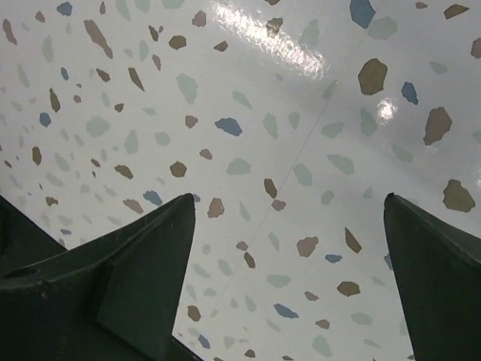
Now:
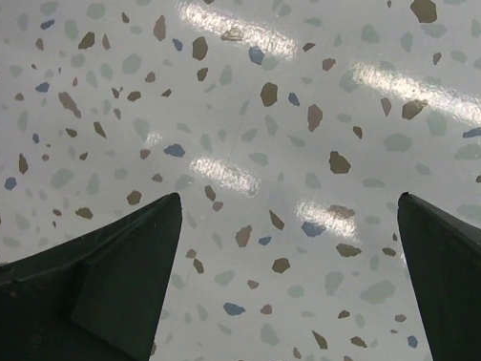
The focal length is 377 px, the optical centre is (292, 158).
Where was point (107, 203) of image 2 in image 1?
[148, 168]
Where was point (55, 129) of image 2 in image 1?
[85, 66]
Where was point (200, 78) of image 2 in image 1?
[271, 33]
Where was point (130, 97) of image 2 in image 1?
[172, 43]
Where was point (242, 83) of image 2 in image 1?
[333, 52]
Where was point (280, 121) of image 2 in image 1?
[381, 120]
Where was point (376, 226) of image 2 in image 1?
out of view
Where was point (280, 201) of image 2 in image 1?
[360, 221]
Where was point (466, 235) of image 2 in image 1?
on the gripper
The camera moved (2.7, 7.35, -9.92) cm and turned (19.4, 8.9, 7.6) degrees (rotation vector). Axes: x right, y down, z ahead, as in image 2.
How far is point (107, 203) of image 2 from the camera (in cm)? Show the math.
Match in image 1: (148, 168)
Lens distortion: small
With the camera's turn undone = (148, 168) rotated by (-19.4, -8.9, -7.6) degrees = (72, 336)
Shift in y = 336 - 203 = 133 px
Pixels from centre = 336 - 158 = 178 px
Depth = (focal length × move down - pixels from centre × move ahead) / shift = (377 × 7.35 - 178 × (-9.92)) / 133 = (2770.95 - (-1765.76)) / 133 = 4536.71 / 133 = 34.1 cm
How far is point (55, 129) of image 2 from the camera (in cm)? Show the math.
Match in image 1: (85, 66)
Lens distortion: small
With the camera's turn undone = (85, 66) rotated by (-19.4, -8.9, -7.6) degrees = (1, 228)
Shift in y = 228 - 129 = 99 px
Pixels from centre = 228 - 158 = 70 px
Depth = (focal length × move down - pixels from centre × move ahead) / shift = (377 × 7.35 - 70 × (-9.92)) / 99 = (2770.95 - (-694.4)) / 99 = 3465.35 / 99 = 35.0 cm
